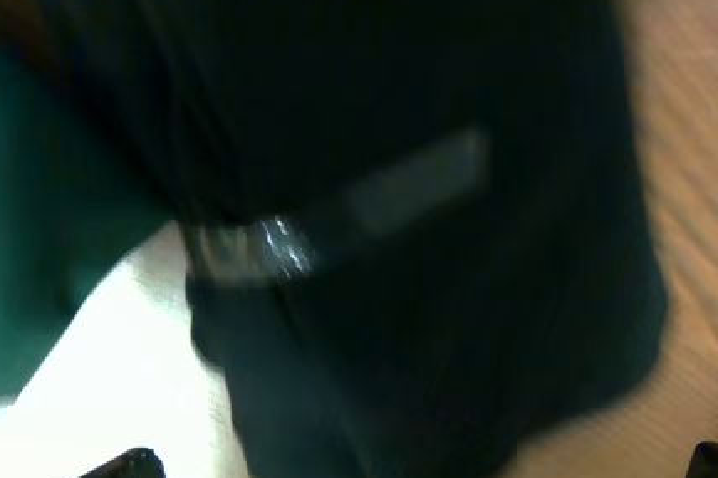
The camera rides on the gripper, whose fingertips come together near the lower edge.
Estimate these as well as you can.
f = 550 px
Operator: From the tips of the fingers, how far forward along the approach axis is the black garment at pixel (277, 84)? Tell me briefly.
Robot: 0.038 meters in the pointing direction.
Operator: how far left right up down to get on the black garment
Tell me briefly.
Robot: About 0.025 meters left and 0.060 meters up.
